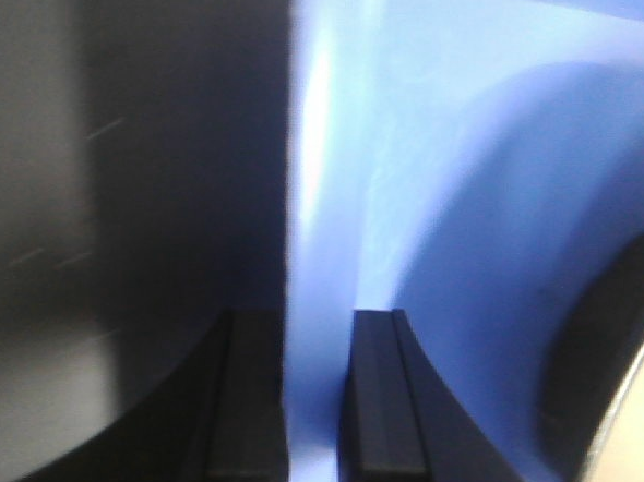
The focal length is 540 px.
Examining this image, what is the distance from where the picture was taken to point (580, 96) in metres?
0.182

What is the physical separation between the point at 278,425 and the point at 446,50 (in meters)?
0.128

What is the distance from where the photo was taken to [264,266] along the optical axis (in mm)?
159

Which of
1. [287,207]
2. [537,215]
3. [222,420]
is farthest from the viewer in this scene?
[537,215]

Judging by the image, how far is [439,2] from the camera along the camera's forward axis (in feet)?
0.505

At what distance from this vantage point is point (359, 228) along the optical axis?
0.532ft

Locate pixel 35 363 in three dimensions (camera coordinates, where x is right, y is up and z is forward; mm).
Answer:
(-74, -32, 142)

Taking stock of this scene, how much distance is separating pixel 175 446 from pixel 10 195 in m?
0.093

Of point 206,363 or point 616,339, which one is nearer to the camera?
point 206,363

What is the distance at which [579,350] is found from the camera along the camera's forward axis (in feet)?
0.630

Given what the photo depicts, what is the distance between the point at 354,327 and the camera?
0.094m

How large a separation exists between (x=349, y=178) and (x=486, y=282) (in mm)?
70

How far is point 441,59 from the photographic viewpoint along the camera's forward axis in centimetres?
16.3

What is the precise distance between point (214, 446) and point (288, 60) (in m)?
0.108

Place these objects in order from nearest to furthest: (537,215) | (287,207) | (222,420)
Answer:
(222,420) → (287,207) → (537,215)

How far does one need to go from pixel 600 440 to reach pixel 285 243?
0.333 ft

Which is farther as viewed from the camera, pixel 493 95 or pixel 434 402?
pixel 493 95

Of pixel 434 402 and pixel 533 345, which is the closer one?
pixel 434 402

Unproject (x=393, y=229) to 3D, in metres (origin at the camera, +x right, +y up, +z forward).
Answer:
(0.023, 0.004, 0.174)

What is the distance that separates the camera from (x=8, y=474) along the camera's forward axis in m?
0.145

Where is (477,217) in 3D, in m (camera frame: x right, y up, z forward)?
(0.053, 0.008, 0.185)

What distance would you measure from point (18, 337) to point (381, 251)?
104 millimetres

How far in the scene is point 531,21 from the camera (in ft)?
0.543
